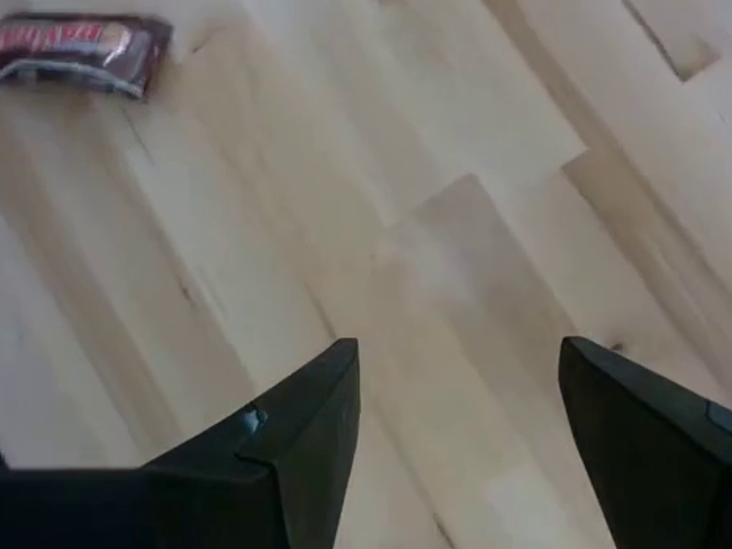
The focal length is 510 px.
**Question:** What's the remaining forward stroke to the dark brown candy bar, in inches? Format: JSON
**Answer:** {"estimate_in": 5.7}

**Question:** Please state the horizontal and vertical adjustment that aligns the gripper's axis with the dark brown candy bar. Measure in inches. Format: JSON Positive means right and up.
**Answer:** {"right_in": -6.1, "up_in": 2.8}

